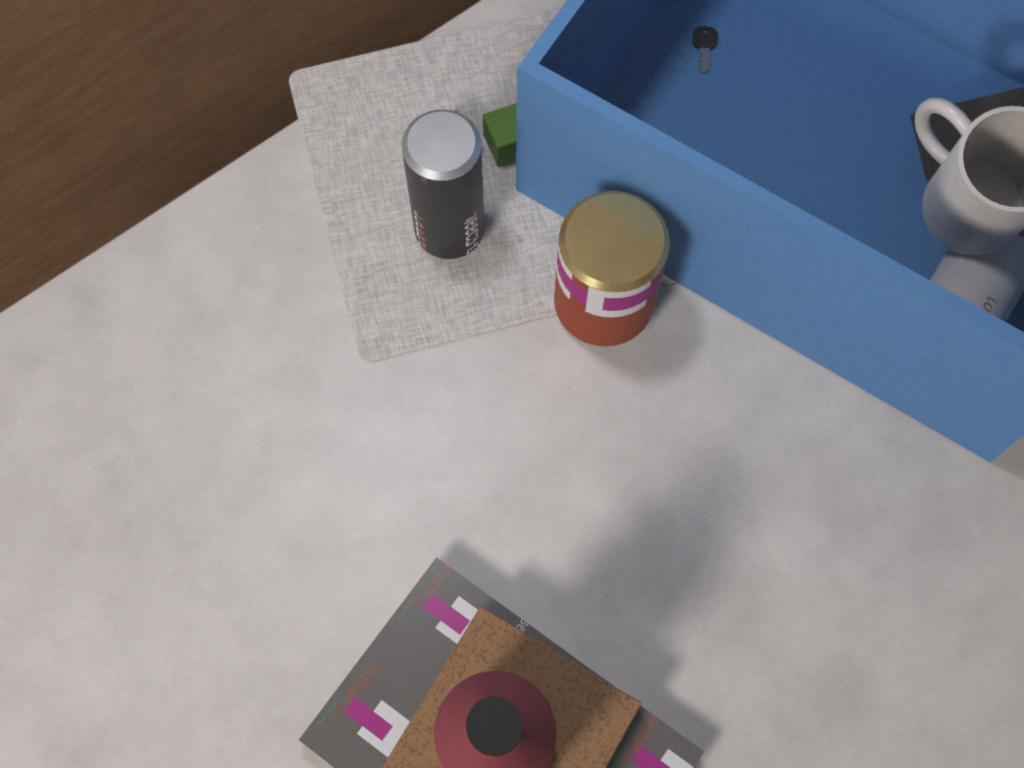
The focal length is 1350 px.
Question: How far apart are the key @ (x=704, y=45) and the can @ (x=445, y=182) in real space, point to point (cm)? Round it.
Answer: They're about 29 centimetres apart.

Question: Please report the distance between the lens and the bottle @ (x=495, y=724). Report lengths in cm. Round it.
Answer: Roughly 71 centimetres.

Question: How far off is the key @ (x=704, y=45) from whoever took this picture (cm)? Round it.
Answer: 107 centimetres from the camera.

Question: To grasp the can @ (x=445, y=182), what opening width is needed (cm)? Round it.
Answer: Something like 5 centimetres.

